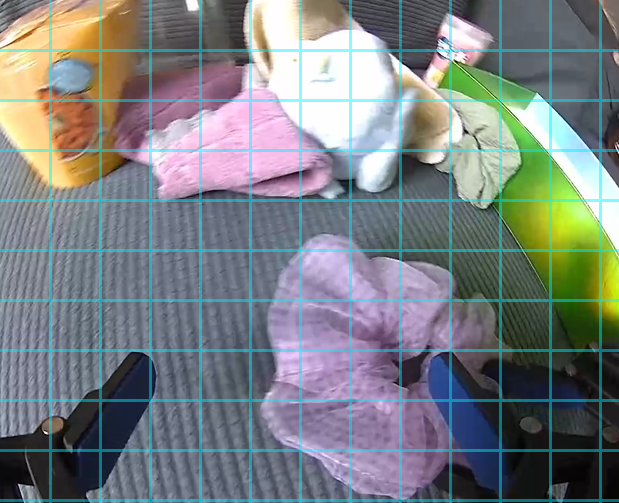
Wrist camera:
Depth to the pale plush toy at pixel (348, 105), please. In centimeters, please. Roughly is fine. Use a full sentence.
From the lens, the pale plush toy at pixel (348, 105) is about 15 cm away.
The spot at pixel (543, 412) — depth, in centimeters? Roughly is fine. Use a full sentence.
From the viewpoint of this photo, the spot at pixel (543, 412) is 16 cm away.
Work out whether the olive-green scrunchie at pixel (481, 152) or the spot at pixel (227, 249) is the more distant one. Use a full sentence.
Checking the olive-green scrunchie at pixel (481, 152) against the spot at pixel (227, 249), the farther from the camera turns out to be the olive-green scrunchie at pixel (481, 152).
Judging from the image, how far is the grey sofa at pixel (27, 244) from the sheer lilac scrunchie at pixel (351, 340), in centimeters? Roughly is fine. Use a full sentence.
The distance separating the grey sofa at pixel (27, 244) and the sheer lilac scrunchie at pixel (351, 340) is roughly 19 cm.
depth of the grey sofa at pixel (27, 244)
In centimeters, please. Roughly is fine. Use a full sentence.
Along the camera's viewing axis, the grey sofa at pixel (27, 244) is 15 cm out.
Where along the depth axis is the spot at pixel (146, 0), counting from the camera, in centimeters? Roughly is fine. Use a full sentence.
The distance from the camera to the spot at pixel (146, 0) is 16 cm.
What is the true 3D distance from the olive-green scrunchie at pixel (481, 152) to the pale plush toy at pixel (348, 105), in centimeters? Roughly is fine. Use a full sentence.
Taking depth into account, the olive-green scrunchie at pixel (481, 152) and the pale plush toy at pixel (348, 105) are 14 cm apart.
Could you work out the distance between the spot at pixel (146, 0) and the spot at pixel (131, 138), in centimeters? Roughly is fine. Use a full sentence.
The distance of the spot at pixel (146, 0) from the spot at pixel (131, 138) is about 11 cm.
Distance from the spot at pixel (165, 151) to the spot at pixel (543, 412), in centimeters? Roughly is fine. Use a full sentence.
A straight line from the spot at pixel (543, 412) to the spot at pixel (165, 151) would be 30 cm long.
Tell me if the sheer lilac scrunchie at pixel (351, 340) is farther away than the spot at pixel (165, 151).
nope
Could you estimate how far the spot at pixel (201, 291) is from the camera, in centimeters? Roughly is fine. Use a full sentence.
The distance from the camera to the spot at pixel (201, 291) is 16 cm.
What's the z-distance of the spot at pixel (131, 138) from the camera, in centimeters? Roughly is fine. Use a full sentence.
Measured from the camera, the spot at pixel (131, 138) is 18 cm away.
